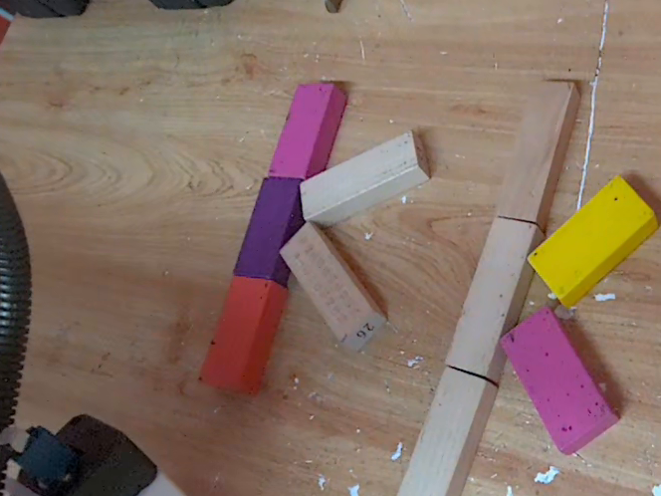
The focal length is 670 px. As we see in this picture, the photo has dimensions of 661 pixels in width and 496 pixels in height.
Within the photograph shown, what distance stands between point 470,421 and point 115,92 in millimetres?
402

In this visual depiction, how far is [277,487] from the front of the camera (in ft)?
1.221

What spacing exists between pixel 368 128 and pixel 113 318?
20.3cm

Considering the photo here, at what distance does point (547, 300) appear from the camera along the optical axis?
1.047 feet

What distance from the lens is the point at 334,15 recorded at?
49.4 cm

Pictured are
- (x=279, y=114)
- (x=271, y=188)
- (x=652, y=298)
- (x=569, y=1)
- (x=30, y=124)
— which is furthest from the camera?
(x=30, y=124)

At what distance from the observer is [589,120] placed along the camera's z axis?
346 mm

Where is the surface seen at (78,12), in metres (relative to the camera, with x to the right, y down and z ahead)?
(-0.185, -0.171, 0.665)

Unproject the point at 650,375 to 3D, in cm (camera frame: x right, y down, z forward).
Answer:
(14.1, 5.2, 27.3)

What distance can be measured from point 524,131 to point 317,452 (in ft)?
0.632

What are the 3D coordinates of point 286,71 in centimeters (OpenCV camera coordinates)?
(-2.2, -10.8, 49.9)

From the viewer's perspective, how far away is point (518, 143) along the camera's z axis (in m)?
0.351

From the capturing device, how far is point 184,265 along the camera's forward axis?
1.577ft

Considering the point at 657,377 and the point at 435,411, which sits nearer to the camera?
the point at 657,377

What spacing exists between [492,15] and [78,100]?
346 millimetres

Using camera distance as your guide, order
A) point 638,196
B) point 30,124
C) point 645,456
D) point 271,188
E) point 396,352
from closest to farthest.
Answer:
1. point 645,456
2. point 638,196
3. point 396,352
4. point 271,188
5. point 30,124

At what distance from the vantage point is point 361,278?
1.292 ft

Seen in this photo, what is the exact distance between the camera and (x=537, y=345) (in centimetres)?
29.7

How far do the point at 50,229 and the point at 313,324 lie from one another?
253 mm

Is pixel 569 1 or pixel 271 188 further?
pixel 271 188

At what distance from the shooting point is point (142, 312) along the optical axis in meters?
0.485

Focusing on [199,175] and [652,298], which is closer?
[652,298]

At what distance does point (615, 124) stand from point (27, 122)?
1.580 ft
